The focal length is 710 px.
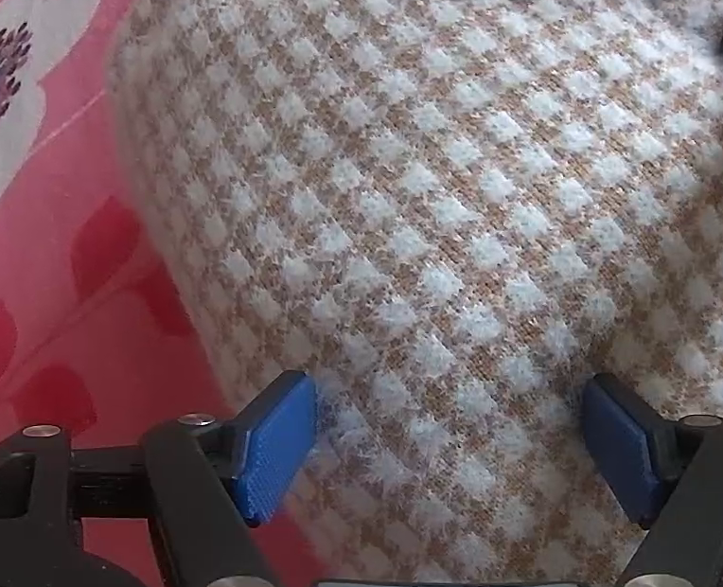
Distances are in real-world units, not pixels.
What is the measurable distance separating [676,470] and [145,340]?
0.731ft

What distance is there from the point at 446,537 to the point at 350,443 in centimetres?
3.0

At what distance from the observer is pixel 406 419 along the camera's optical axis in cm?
15.0

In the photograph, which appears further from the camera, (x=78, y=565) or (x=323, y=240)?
(x=323, y=240)

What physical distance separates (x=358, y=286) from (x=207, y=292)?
0.167 feet

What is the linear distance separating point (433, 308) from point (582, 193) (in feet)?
0.142

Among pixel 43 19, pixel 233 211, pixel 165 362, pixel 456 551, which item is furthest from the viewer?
pixel 43 19

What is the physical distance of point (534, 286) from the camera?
14.9 cm

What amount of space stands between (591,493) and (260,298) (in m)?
0.090

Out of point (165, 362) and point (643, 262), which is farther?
point (165, 362)

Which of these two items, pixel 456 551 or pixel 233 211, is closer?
pixel 456 551

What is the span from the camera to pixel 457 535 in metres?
0.143

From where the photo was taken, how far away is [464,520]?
14.3cm

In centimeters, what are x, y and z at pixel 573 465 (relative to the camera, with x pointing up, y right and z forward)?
(-3.7, 4.4, 14.3)

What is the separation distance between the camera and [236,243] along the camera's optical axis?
18.1 cm

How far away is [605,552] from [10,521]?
0.380 ft

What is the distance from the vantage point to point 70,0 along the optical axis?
0.419m

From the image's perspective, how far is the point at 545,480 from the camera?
14.3 centimetres

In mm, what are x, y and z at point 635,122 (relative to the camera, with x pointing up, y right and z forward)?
(41, 66, 160)

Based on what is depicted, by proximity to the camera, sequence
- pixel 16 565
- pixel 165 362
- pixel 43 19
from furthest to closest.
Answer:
1. pixel 43 19
2. pixel 165 362
3. pixel 16 565

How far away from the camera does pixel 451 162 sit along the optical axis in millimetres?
163

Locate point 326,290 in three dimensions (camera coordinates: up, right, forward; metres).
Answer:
(0.001, -0.008, 0.162)

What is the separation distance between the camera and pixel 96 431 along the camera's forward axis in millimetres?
266
